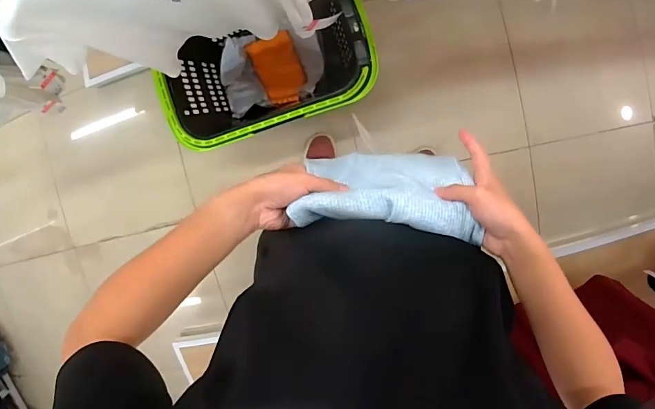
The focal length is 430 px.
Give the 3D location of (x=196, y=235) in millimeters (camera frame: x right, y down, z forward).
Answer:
(-137, 33, 437)

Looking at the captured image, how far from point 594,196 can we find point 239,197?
1475 mm

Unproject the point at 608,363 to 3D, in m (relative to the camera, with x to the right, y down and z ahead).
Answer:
(0.312, 0.180, 0.380)

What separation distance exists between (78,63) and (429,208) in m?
0.54

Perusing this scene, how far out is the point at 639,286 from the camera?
1.16m

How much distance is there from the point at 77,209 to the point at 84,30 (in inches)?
51.89

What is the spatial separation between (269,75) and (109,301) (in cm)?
107.5

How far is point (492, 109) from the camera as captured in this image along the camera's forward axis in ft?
4.63

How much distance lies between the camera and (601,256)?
1352mm

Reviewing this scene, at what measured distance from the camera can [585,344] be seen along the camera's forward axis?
0.39 metres

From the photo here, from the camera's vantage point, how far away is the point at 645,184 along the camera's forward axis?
1.40 metres

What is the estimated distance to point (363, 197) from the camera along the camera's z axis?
471mm

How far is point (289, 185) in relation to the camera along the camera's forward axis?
482 mm

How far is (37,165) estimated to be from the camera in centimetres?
153.9

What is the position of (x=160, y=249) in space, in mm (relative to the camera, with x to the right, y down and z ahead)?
(-173, 46, 421)

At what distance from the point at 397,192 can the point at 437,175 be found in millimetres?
79

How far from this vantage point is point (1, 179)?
156.2 cm
